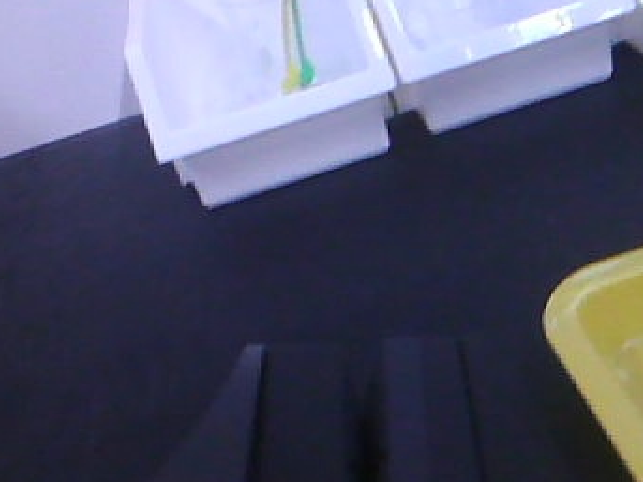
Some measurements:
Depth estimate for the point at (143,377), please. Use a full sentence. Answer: From where the picture was taken, the point at (143,377) is about 48.9 cm away.
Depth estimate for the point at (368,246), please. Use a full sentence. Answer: The camera sees the point at (368,246) at a depth of 52.8 cm.
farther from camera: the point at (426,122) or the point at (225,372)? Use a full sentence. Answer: As for the point at (426,122) and the point at (225,372), the farther away is the point at (426,122).
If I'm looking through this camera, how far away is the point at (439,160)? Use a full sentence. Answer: By my estimate, the point at (439,160) is 58.6 cm from the camera.
